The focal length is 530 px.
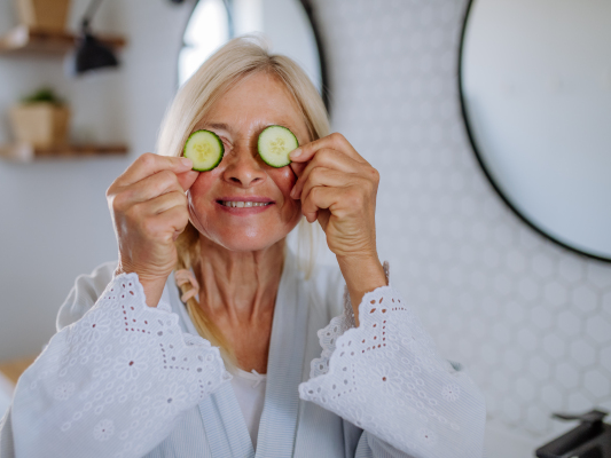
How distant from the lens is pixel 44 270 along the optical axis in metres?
3.14

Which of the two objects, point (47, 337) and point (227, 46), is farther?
point (47, 337)

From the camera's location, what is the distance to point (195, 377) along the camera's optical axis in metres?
0.97

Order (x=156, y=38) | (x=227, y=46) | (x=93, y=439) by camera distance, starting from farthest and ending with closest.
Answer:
(x=156, y=38), (x=227, y=46), (x=93, y=439)

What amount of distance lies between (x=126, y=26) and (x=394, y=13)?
1917 mm

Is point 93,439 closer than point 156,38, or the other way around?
point 93,439

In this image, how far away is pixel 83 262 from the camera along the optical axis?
3277 millimetres

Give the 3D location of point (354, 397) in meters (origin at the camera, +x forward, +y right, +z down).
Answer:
(0.94, 0.09, 0.30)

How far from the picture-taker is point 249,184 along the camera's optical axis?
44.9 inches

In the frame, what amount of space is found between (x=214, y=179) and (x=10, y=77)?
2.43 meters

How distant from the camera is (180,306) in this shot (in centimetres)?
125

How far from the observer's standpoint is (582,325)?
1.34 meters

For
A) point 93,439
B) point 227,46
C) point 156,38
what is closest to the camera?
point 93,439

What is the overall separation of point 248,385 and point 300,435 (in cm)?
18

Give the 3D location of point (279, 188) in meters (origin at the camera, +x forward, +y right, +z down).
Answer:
(1.18, -0.06, -0.09)

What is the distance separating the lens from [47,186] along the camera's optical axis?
10.2 feet

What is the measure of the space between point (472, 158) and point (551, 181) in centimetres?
24

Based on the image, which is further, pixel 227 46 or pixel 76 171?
pixel 76 171

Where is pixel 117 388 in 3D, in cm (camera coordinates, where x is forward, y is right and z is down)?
(93, -33, 28)

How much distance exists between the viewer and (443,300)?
166 centimetres

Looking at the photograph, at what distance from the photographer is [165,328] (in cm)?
97

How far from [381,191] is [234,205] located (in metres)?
0.78

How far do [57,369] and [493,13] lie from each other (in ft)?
4.35
